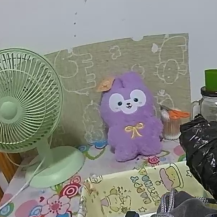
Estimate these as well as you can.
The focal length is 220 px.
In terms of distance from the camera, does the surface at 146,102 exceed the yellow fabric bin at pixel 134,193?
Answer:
yep
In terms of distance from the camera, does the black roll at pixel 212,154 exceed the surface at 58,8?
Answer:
nope
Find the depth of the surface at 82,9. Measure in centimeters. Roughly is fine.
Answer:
Close to 56cm.
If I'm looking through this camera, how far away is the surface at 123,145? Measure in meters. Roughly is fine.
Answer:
Roughly 0.52m from the viewpoint.
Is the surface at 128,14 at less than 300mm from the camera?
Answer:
nope
